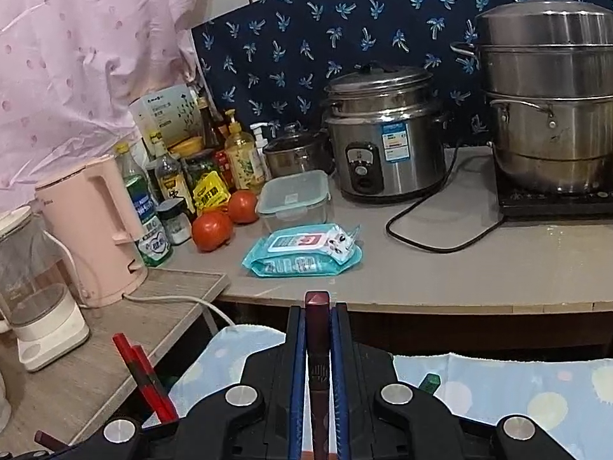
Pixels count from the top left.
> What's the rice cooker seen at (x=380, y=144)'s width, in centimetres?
About 22.9 centimetres
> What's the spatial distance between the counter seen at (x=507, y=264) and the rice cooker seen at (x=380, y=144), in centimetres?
About 34.0 centimetres
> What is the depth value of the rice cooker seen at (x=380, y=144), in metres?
About 0.750 metres
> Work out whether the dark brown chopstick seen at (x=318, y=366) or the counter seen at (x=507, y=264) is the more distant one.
The counter
